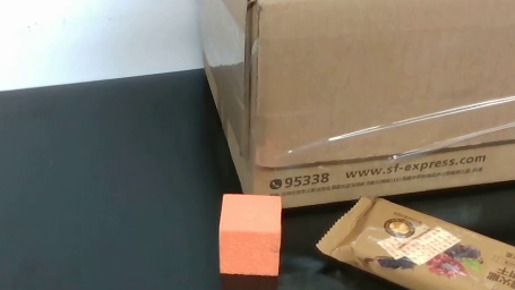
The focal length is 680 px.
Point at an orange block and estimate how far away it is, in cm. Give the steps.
Pixel: (251, 225)
Edges: (250, 195), (250, 274)
Size in the image = 274 - 195 = 79 px
True size ≈ 4.8 cm
Distance from the camera = focal length · true size / size in the image = 680 · 4.8 / 79 = 41.3 cm
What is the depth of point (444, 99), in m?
0.400
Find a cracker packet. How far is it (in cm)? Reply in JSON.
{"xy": [452, 265], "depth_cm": 38.7}
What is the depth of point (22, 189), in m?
0.487
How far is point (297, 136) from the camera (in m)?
0.407
